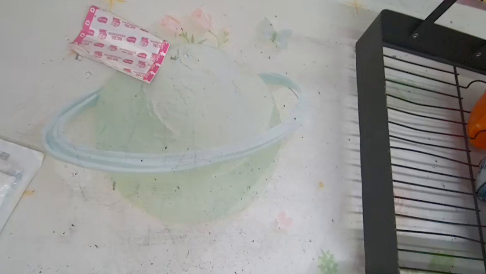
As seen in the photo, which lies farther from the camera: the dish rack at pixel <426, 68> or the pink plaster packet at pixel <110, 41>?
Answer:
the dish rack
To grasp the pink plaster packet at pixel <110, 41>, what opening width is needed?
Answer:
5.5 centimeters
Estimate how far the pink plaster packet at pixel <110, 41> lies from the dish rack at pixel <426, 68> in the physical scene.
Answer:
40.8 centimeters
